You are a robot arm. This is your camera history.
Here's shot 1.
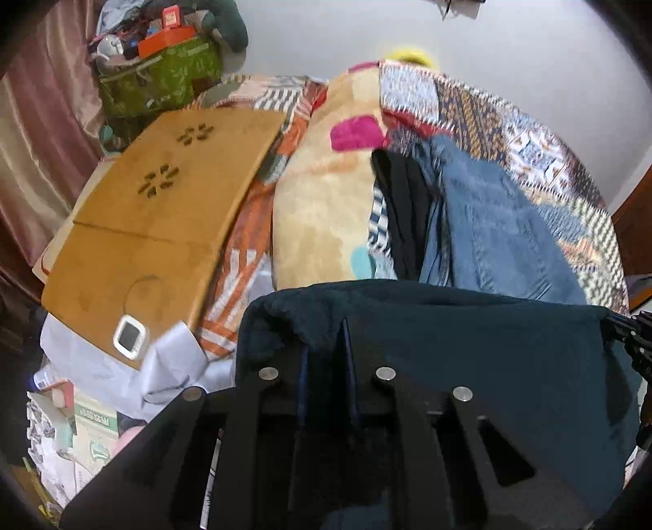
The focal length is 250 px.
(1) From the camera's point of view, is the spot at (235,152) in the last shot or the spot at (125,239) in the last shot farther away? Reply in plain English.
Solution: Probably the spot at (235,152) in the last shot.
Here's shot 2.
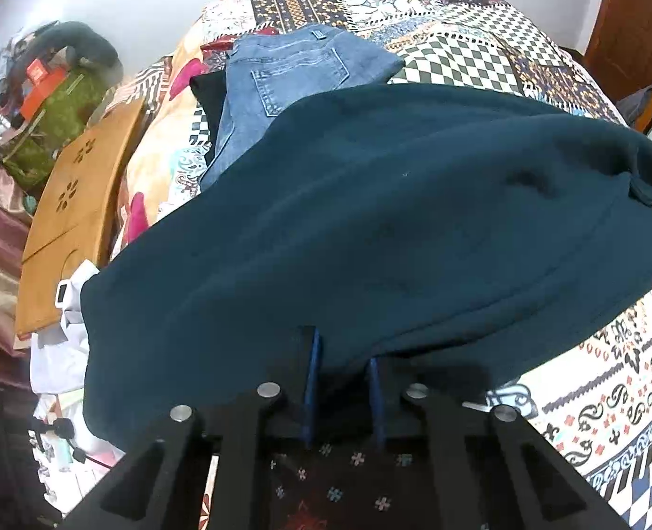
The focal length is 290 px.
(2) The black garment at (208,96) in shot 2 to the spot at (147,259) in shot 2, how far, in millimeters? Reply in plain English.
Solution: Somewhere around 321 mm.
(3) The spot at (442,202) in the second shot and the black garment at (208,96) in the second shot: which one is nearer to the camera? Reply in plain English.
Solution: Going with the spot at (442,202) in the second shot.
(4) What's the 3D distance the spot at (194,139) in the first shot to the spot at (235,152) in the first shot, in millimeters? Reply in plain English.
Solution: Just about 107 mm.
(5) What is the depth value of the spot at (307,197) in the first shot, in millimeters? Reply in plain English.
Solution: The camera is 299 mm from the spot at (307,197) in the first shot.
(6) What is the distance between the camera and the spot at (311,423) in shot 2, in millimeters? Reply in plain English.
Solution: Depth: 70 mm.
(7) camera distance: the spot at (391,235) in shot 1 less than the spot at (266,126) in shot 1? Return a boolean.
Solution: true
